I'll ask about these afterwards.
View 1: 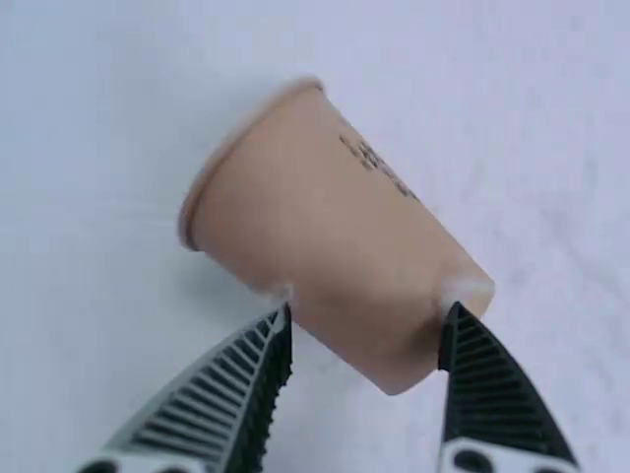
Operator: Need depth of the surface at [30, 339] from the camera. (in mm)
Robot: Roughly 228 millimeters
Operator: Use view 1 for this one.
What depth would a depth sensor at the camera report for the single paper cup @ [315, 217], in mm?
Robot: Roughly 128 millimeters
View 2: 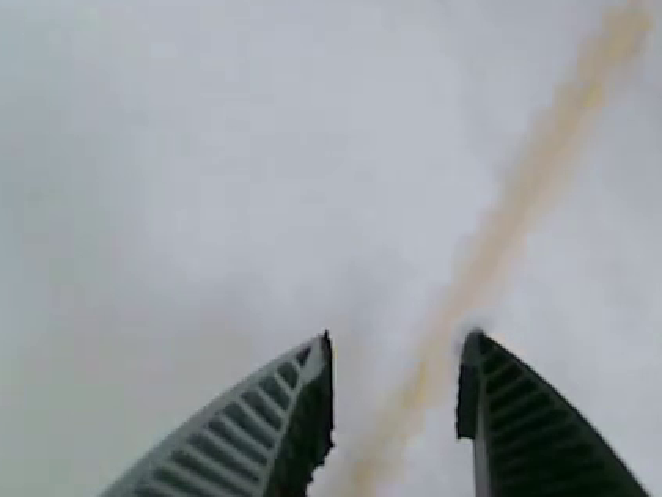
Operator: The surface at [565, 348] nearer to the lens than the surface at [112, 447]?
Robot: Yep
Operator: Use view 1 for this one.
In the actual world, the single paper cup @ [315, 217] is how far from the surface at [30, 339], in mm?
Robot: Roughly 187 millimeters
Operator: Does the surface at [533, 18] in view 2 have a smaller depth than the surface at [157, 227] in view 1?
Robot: Yep
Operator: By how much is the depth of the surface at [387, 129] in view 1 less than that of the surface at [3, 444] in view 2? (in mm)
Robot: 38 millimeters
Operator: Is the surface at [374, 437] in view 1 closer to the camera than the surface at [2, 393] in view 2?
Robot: Yep
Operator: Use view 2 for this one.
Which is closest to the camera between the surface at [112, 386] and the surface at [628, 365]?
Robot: The surface at [628, 365]
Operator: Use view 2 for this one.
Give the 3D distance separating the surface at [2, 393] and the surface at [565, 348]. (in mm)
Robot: Roughly 159 millimeters
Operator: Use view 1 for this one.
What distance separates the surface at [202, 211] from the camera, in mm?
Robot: Roughly 132 millimeters
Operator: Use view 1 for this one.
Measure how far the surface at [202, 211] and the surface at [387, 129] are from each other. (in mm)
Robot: Roughly 87 millimeters
